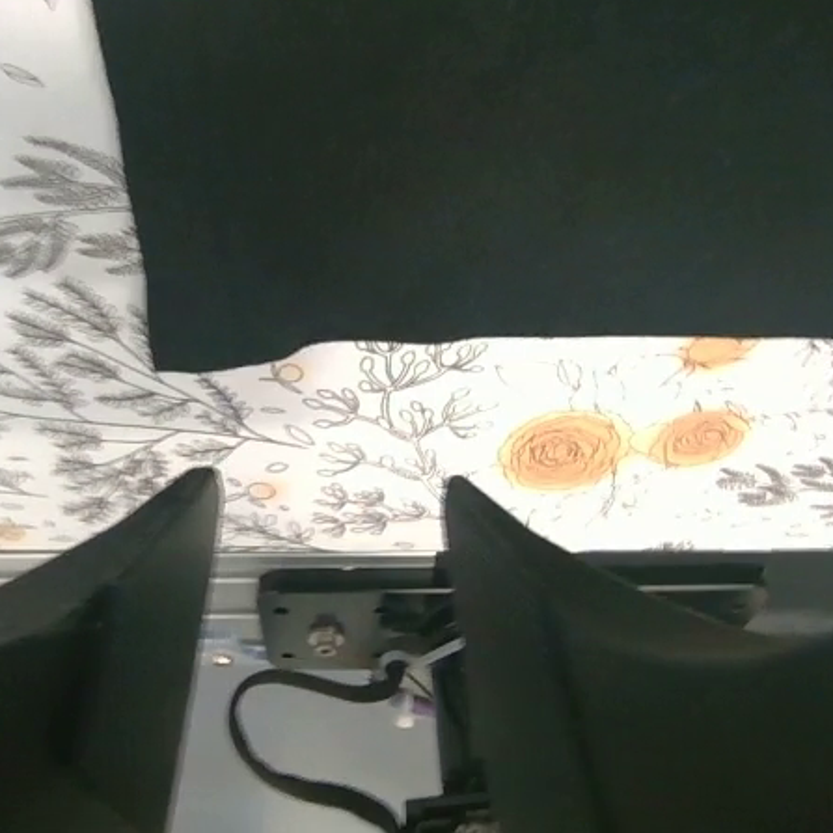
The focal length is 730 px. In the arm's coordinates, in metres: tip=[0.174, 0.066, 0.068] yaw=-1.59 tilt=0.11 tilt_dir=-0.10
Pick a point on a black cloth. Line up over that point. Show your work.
Black cloth: pixel (414, 142)
Where the gripper would land: (326, 321)
Offset right in the image ≈ 0.019 m
Offset up in the image ≈ 0.049 m
Image right, in the arm's axes = (cos(yaw), sin(yaw)) = (cos(-1.59), sin(-1.59)) = (-0.019, -1.000)
Image up, in the arm's axes = (-sin(yaw), cos(yaw)) = (1.000, -0.019)
Move = offset right × image right + offset up × image up = 0.019 × (-0.019, -1.000) + 0.049 × (1.000, -0.019) = (0.049, -0.020) m
Target = tip + move = (0.174, 0.066) + (0.049, -0.020) = (0.223, 0.046) m
Length of the move = √(0.049² + (-0.020)²) = 0.053 m
Already lined up (within 0.02 m)? 0.053 ≥ 0.02, so no
